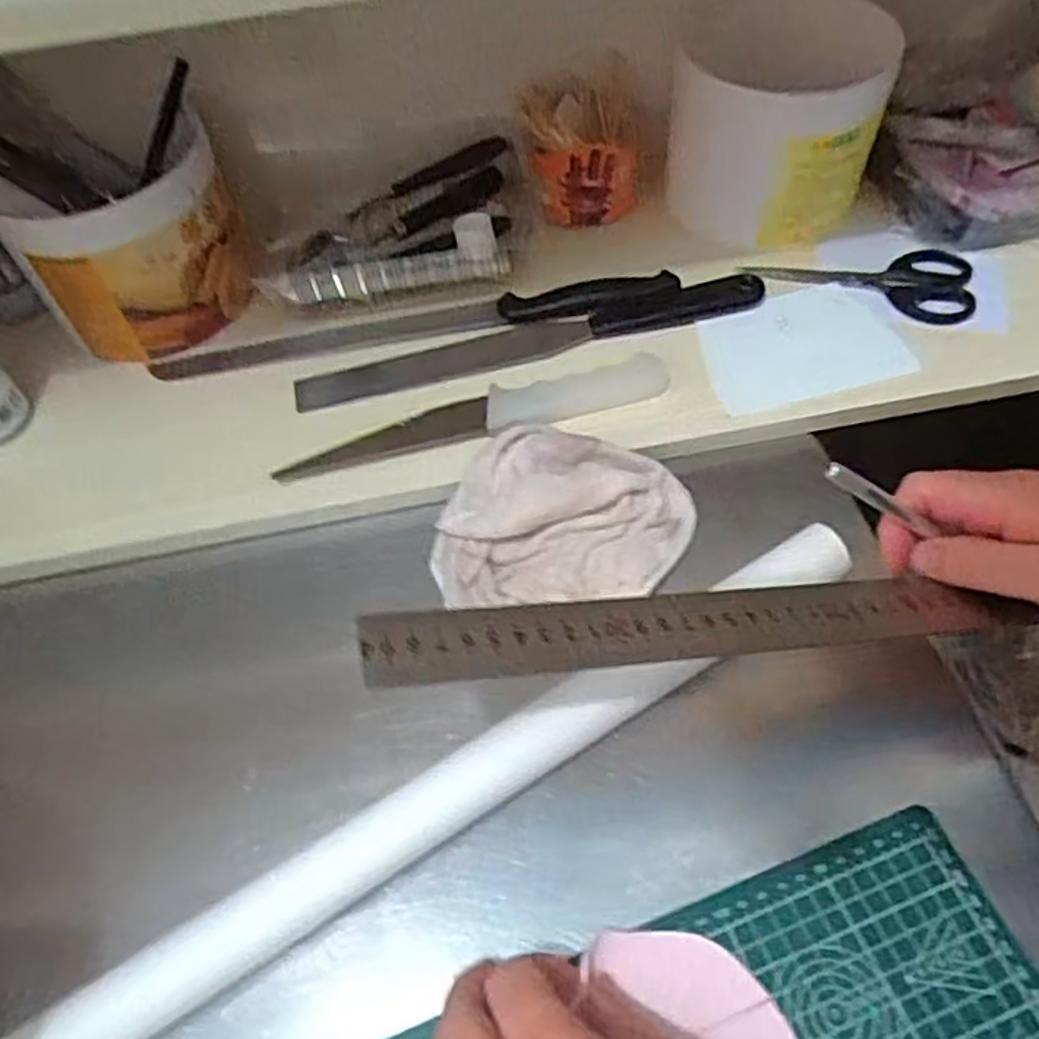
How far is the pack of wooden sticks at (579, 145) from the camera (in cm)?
59.4
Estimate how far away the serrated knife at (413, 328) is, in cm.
56.0
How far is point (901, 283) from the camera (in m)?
0.563
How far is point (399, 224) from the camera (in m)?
0.572
